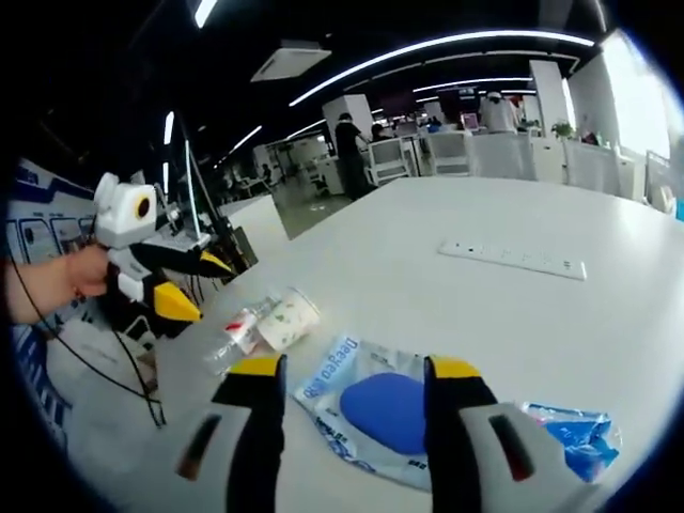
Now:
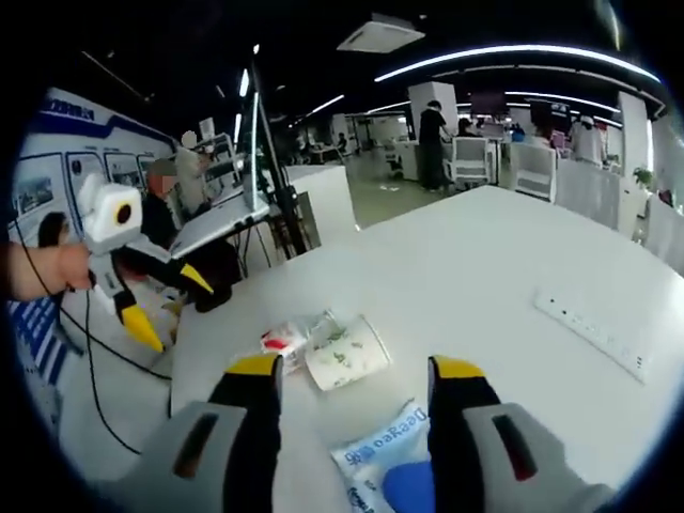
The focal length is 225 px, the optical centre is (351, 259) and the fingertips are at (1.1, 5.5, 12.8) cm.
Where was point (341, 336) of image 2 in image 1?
[278, 304]
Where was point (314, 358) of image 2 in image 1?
[262, 324]
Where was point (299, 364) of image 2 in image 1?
[257, 339]
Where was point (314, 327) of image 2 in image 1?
[260, 308]
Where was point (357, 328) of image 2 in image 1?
[289, 295]
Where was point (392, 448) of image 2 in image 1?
[339, 376]
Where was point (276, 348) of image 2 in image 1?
[235, 329]
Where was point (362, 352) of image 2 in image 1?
[295, 309]
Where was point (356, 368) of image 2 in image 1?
[294, 322]
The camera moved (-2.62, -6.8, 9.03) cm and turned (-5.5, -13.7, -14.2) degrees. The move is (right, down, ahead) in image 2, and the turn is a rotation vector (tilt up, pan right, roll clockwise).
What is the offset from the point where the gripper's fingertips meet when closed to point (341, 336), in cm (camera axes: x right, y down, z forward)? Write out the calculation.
In image 1: (278, 304)
Lens distortion: small
With the camera's turn undone = (278, 304) rotated by (5.5, 13.7, 14.2) degrees = (329, 269)
Disparity in y = 269 - 336 = -67 px
Pixels from centre = 269 - 259 = 10 px
Depth = (focal length * move down - pixels from centre * move ahead) / disparity = (225 * (-6.8) - 10 * 9.03) / (-67) = (-1530 - 90.3) / (-67) = -1620.3 / (-67) = 24.2 cm
Right of the camera ≈ -1.1 cm
Down from the camera ≈ 8.6 cm
Offset = (right, down, depth) - fingertips = (-1.1, 8.6, 24.2) - (1.1, 5.5, 12.8) = (-2.2, 3.1, 11.4) cm
Would closing now pinch that exact spot? no
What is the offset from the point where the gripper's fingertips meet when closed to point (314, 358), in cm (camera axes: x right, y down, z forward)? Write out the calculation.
In image 1: (262, 324)
Lens distortion: small
With the camera's turn undone = (262, 324) rotated by (5.5, 13.7, 14.2) degrees = (311, 282)
Disparity in y = 282 - 358 = -76 px
Pixels from centre = 282 - 259 = 23 px
Depth = (focal length * move down - pixels from centre * move ahead) / disparity = (225 * (-6.8) - 23 * 9.03) / (-76) = (-1530 - 207.69) / (-76) = -1737.69 / (-76) = 22.9 cm
Right of the camera ≈ -4.1 cm
Down from the camera ≈ 11.0 cm
Offset = (right, down, depth) - fingertips = (-4.1, 11.0, 22.9) - (1.1, 5.5, 12.8) = (-5.2, 5.5, 10.1) cm
Would closing now pinch that exact spot? no
